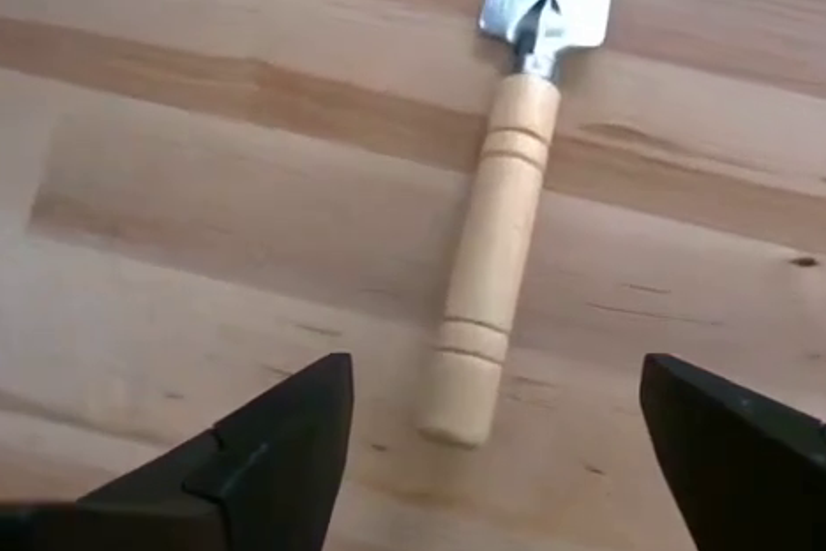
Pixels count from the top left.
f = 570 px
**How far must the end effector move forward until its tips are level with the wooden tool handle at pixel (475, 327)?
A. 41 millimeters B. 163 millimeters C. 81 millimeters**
A

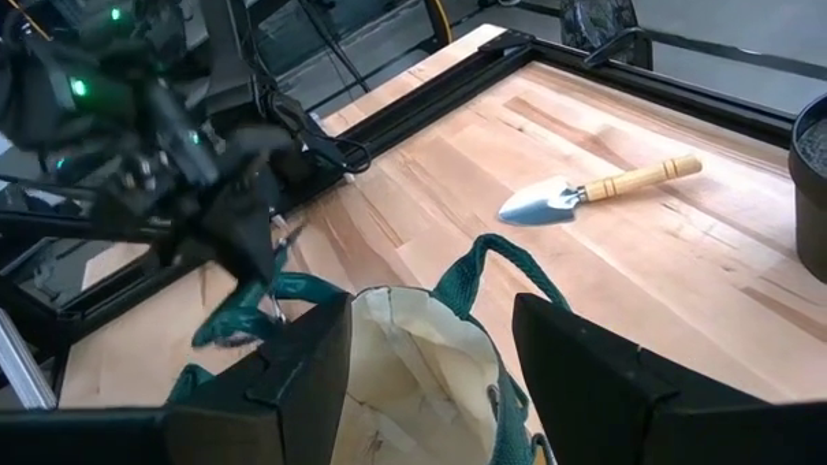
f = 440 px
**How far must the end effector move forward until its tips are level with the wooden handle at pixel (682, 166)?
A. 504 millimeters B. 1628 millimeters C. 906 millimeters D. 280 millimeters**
D

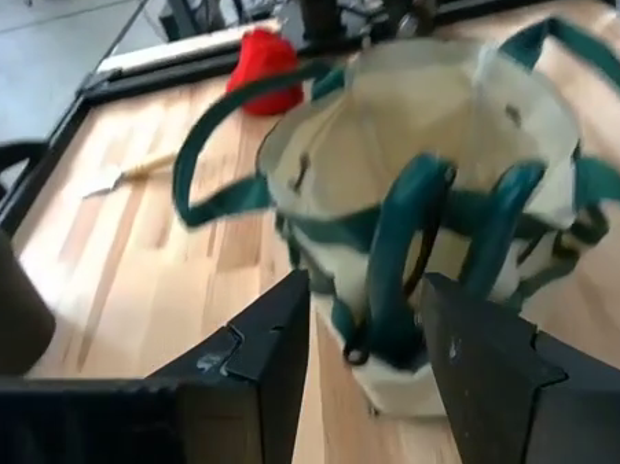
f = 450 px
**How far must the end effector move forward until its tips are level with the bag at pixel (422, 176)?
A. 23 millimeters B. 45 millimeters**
B

